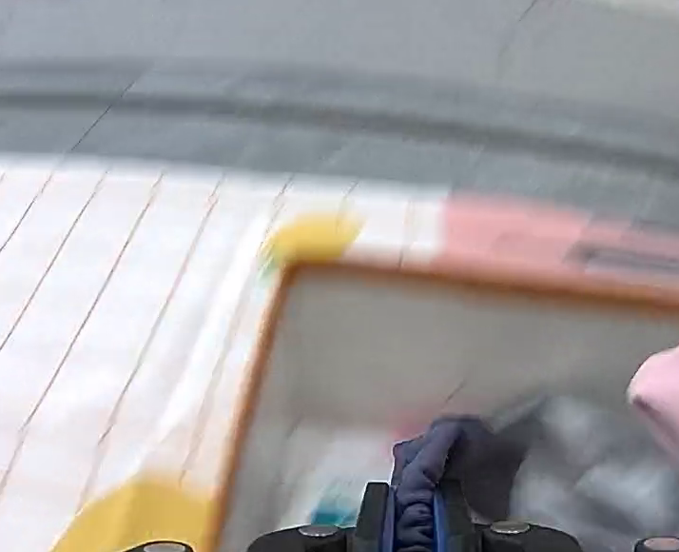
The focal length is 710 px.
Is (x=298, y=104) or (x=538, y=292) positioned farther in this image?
(x=298, y=104)

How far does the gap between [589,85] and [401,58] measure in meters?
0.442

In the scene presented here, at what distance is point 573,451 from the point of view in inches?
11.59

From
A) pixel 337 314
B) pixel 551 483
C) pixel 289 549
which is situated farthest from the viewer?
pixel 337 314

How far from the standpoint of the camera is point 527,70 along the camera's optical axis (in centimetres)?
156.2

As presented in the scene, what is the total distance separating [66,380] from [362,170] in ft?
3.291

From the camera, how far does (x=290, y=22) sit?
5.199 feet

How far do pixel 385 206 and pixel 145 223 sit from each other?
175 millimetres

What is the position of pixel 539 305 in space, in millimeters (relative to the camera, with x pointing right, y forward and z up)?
(88, 306, -12)

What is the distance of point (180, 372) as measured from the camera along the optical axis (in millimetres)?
397

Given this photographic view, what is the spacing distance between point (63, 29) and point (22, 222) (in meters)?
1.381

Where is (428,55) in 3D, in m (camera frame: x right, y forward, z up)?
(0.196, 1.583, 0.510)

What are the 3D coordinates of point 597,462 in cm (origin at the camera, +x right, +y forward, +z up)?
(11.3, 29.1, -8.1)

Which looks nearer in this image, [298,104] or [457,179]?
[457,179]

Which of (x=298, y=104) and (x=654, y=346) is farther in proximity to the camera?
(x=298, y=104)

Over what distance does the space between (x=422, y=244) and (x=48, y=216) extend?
0.281 metres

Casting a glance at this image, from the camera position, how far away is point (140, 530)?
12.55 inches

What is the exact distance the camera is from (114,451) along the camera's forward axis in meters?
0.353

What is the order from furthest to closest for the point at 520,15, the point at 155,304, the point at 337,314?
the point at 520,15
the point at 155,304
the point at 337,314

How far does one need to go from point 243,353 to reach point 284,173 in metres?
0.940

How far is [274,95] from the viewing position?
5.143 ft

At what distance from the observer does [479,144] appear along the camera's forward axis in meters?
1.435

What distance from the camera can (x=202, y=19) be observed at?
160.6 cm
